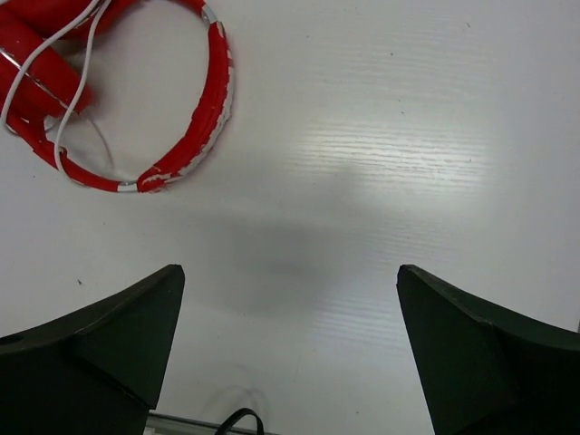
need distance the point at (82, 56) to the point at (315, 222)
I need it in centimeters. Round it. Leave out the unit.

24

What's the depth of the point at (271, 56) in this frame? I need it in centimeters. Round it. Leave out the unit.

27

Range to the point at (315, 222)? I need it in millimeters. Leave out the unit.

287

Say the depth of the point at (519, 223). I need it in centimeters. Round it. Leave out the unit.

27

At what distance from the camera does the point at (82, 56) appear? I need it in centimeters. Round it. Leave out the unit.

29

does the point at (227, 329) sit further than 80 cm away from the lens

No.

